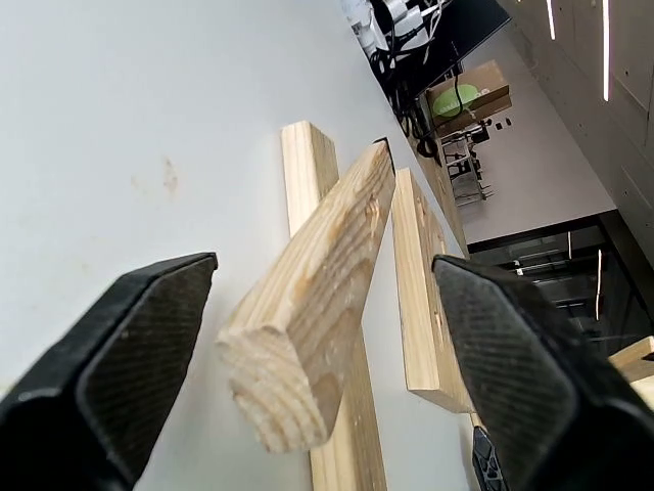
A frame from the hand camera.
(1) How much distance separates the camera from the leg near x=312, y=308?
Solution: 0.074 m.
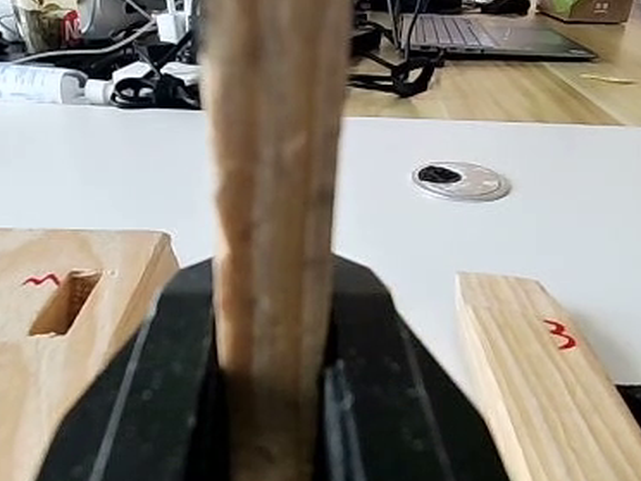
(2) How much distance separates the camera from the wooden strip near x=276, y=45?
Solution: 0.050 m.
